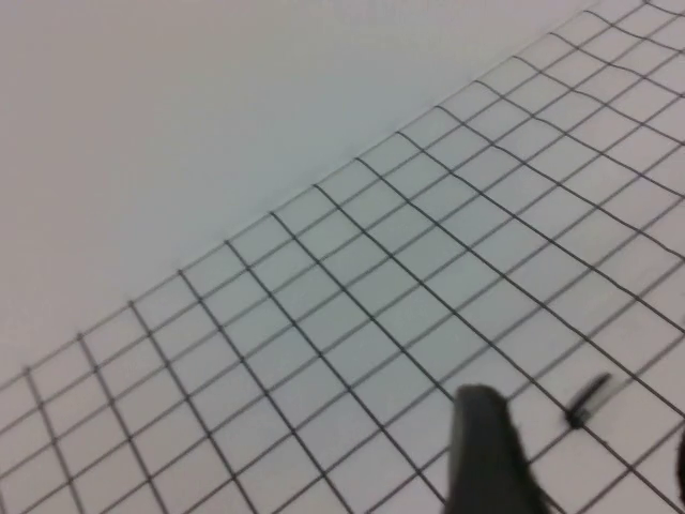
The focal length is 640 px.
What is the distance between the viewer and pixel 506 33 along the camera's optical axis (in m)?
0.600

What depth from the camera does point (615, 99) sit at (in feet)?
1.910

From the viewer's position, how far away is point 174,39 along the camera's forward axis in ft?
1.372

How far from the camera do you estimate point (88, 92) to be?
408 millimetres

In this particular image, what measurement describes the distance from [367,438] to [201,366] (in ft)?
0.489

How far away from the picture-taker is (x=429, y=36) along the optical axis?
0.546m

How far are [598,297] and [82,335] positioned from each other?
40.5 centimetres

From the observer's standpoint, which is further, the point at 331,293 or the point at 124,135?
the point at 331,293

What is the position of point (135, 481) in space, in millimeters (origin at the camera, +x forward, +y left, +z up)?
(449, 140, -148)

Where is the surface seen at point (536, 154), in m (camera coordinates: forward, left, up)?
(0.561, -0.171, 0.096)

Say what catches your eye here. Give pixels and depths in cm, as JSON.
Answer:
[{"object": "cap", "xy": [588, 398], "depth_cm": 40.9}]

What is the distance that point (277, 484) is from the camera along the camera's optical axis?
42.2 centimetres

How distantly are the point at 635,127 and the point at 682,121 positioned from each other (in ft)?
0.123

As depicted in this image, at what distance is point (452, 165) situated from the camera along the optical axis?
22.86 inches

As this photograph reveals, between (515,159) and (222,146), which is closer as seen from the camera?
(222,146)

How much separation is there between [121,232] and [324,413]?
0.204m

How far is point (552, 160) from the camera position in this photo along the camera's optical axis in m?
0.552
